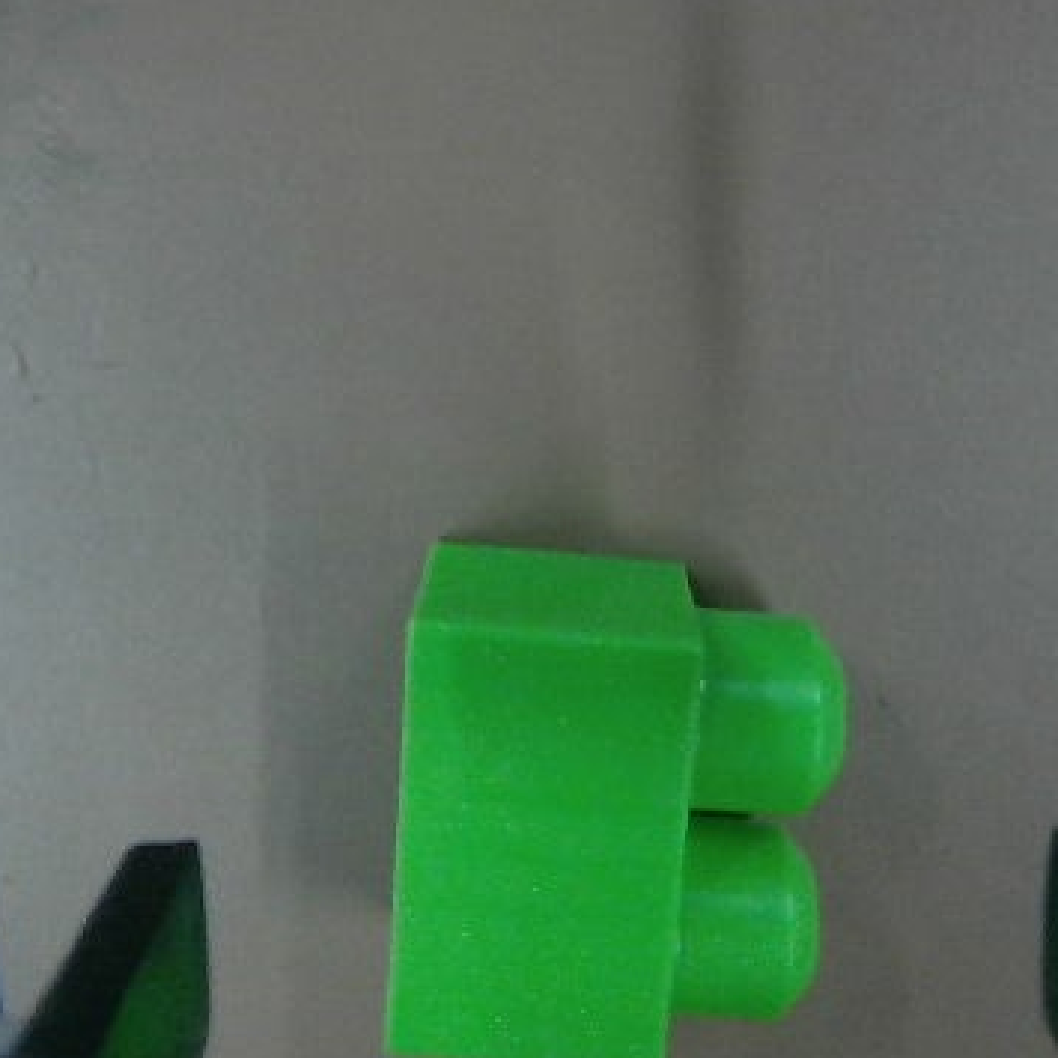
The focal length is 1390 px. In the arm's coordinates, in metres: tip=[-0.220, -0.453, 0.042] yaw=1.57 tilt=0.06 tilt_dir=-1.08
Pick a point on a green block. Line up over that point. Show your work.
Green block: pixel (582, 847)
Where the gripper would land: (615, 803)
Gap right in the picture ≈ -0.004 m
Gap up in the picture ≈ -0.006 m
Picture right, in the arm's axes = (cos(yaw), sin(yaw)) = (cos(1.57), sin(1.57)) = (0.001, 1.000)
Picture up, in the arm's axes = (-sin(yaw), cos(yaw)) = (-1.000, 0.001)
Move = gap right × picture right + gap up × picture up = -0.004 × (0.001, 1.000) + (-0.006) × (-1.000, 0.001) = (0.006, -0.004) m
Goal = tip + move = (-0.220, -0.453) + (0.006, -0.004) = (-0.214, -0.457) m
Distance to move = √(0.006² + (-0.004)²) = 0.007 m
Lined up before moving (within 0.02 m)? 0.007 < 0.02, so yes
